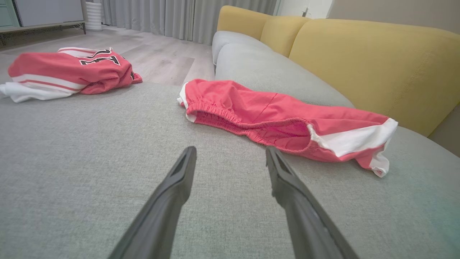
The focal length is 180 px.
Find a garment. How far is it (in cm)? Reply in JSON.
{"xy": [323, 133], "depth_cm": 24.9}
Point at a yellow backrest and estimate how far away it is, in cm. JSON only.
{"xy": [389, 63], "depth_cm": 66.2}
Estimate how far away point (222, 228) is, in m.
0.16
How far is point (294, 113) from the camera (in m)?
0.28
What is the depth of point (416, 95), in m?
0.60
